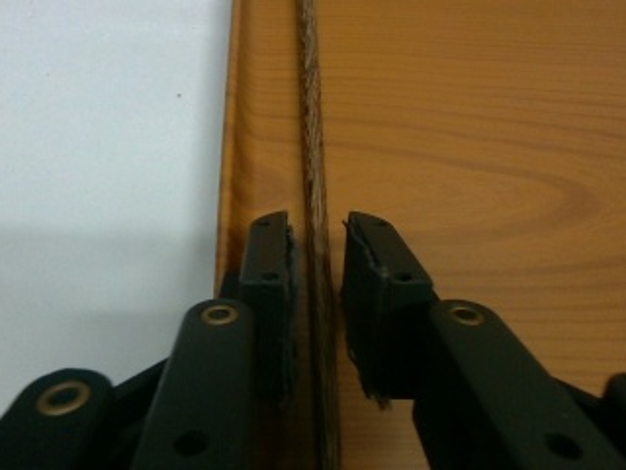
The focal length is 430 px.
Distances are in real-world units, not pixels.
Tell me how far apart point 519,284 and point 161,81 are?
133 mm

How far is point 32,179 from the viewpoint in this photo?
0.118 metres

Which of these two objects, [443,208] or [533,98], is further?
[533,98]

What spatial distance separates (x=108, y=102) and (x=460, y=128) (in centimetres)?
12.1

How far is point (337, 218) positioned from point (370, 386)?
0.045 m

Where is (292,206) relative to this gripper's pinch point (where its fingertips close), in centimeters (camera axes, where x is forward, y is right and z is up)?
(0.6, -0.6, 1.6)

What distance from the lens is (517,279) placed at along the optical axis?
0.416ft

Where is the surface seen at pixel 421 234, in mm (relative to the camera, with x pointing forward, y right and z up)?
(128, 32, 0)

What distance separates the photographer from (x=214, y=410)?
51mm

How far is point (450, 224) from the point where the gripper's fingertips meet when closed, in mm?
46

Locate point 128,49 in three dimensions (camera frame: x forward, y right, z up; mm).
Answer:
(151, -68, 68)

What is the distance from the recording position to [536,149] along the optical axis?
15.4cm

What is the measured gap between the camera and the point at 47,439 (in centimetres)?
4.8

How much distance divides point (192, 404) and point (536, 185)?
13.5cm

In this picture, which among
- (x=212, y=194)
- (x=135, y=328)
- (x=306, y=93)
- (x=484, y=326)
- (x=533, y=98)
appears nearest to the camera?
(x=484, y=326)

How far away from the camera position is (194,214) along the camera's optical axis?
4.81 inches

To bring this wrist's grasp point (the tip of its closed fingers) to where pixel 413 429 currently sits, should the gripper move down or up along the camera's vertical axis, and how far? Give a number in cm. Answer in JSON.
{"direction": "down", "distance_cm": 3.3}

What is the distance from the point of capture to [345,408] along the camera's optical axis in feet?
0.288

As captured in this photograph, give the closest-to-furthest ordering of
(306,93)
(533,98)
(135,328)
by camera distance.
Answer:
(135,328), (306,93), (533,98)

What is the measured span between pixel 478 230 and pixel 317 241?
0.057 metres

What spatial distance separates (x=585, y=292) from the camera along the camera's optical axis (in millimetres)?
129

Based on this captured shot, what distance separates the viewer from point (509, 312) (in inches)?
4.77

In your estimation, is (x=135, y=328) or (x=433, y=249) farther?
(x=433, y=249)

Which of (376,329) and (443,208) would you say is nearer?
(376,329)

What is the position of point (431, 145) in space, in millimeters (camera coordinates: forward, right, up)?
(147, 39, 30)

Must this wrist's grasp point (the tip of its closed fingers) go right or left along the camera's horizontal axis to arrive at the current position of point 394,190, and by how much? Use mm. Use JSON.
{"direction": "right", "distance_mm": 25}
